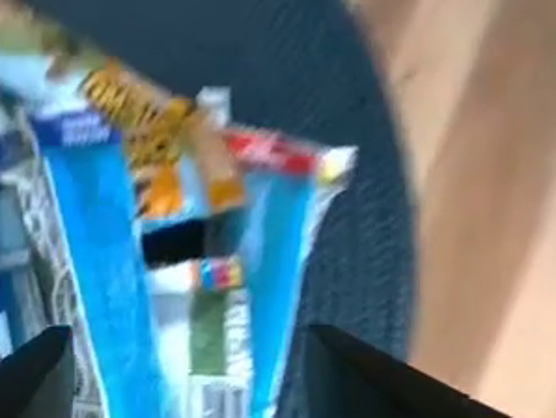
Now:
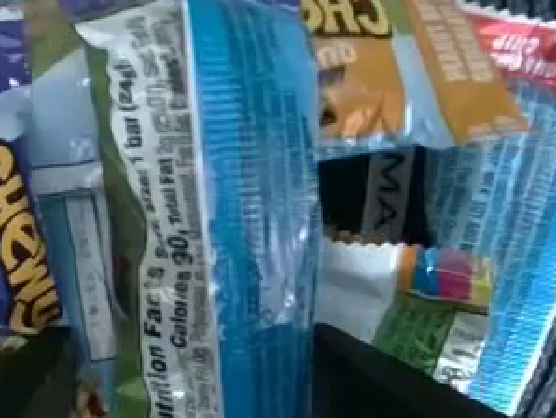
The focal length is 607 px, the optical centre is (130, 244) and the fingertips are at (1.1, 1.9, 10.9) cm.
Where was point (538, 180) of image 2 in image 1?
[277, 222]
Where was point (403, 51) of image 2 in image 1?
[186, 167]
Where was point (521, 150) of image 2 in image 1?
[266, 207]
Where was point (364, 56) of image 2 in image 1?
[161, 173]
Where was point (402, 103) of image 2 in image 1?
[182, 197]
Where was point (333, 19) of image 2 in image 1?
[144, 154]
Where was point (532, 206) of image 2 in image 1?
[275, 236]
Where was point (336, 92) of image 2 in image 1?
[148, 194]
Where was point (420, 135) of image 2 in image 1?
[194, 212]
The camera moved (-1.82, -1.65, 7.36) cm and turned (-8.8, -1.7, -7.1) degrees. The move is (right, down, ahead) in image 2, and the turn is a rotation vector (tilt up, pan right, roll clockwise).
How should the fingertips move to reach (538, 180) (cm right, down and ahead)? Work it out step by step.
Same point in image 1: (277, 222)
Lens distortion: small
With the camera's turn undone = (277, 222) rotated by (8.8, 1.7, 7.1) degrees = (306, 147)
Shift in x = 306 − 538 = -232 px
Pixels from centre = 306 − 130 = 176 px
Depth = (focal length × move right − pixels from centre × move ahead) / shift = (607 × (-1.82) − 176 × 7.36) / (-232) = (-1104.74 − 1295.36) / (-232) = -2400.1 / (-232) = 10.3 cm
Right of the camera = (x − centre x) × depth / focal length = (538 − 130) × 10.3 / 607 = 6.9 cm
Down from the camera = (y − centre y) × depth / focal length = (180 − 244) × 10.3 / 607 = -1.1 cm
Offset = (right, down, depth) − fingertips = (6.9, -1.1, 10.3) − (1.1, 1.9, 10.9) = (5.8, -3.0, -0.6) cm
Would the fingertips close on that exact spot? no
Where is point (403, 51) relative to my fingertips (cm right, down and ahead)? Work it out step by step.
Same point in image 1: (186, 167)
Lens distortion: small
With the camera's turn undone = (186, 167) rotated by (8.8, 1.7, 7.1) degrees = (222, 78)
Shift in x = 222 − 403 = -181 px
Pixels from centre = 222 − 130 = 92 px
Depth = (focal length × move right − pixels from centre × move ahead) / shift = (607 × (-1.82) − 92 × 7.36) / (-181) = (-1104.74 − 677.12) / (-181) = -1781.86 / (-181) = 9.8 cm
Right of the camera = (x − centre x) × depth / focal length = (403 − 130) × 9.8 / 607 = 4.4 cm
Down from the camera = (y − centre y) × depth / focal length = (51 − 244) × 9.8 / 607 = -3.1 cm
Offset = (right, down, depth) − fingertips = (4.4, -3.1, 9.8) − (1.1, 1.9, 10.9) = (3.3, -5.0, -1.1) cm
Would the fingertips close on that exact spot? no
